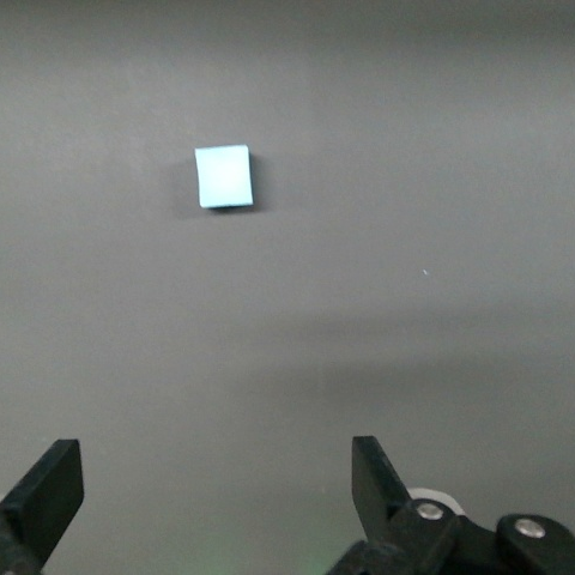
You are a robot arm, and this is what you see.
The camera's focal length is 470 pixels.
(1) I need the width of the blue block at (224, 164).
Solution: 5.7 cm
